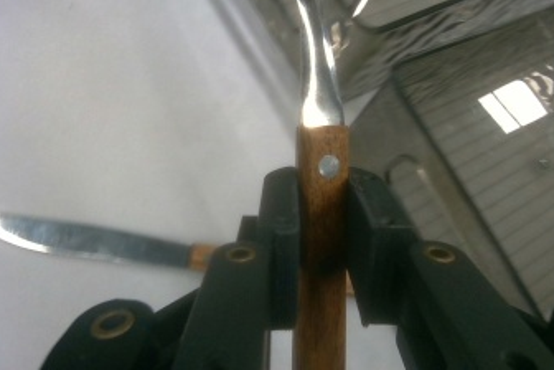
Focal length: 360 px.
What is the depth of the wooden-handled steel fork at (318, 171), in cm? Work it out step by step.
Real size: about 1.3 cm
Opposite edges: (298, 172), (348, 170)
Apparent size = sqrt((348 - 298)^2 + (172 - 170)^2) = 50 px
Depth = focal length * real size / apparent size = 360 * 1.3 / 50 = 9.4 cm
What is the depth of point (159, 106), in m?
0.207
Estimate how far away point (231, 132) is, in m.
0.211
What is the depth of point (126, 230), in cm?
18.3
